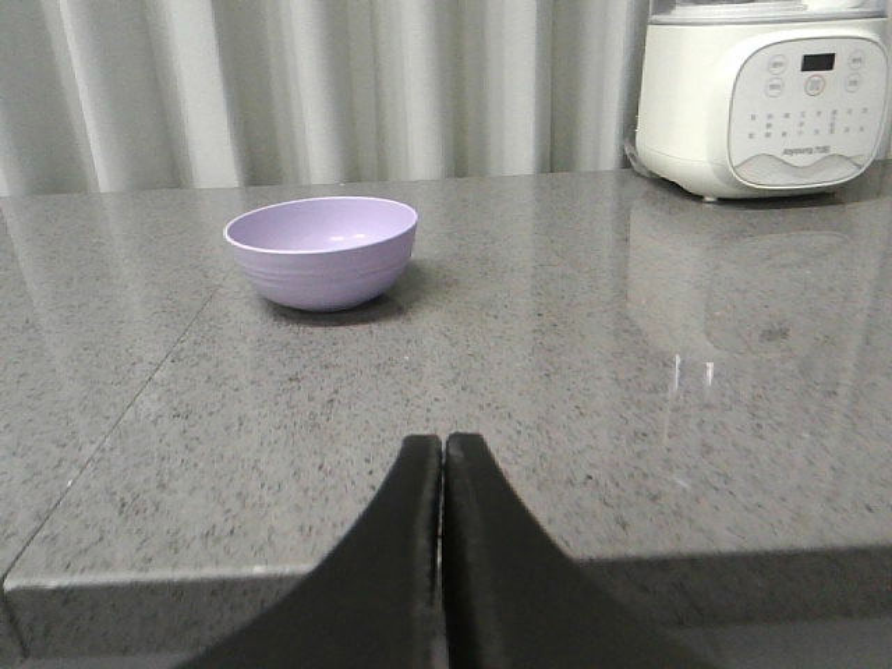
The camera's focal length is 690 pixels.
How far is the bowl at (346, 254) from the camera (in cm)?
44.3
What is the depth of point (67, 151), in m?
0.87
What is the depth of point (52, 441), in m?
0.35
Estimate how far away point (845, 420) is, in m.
0.34
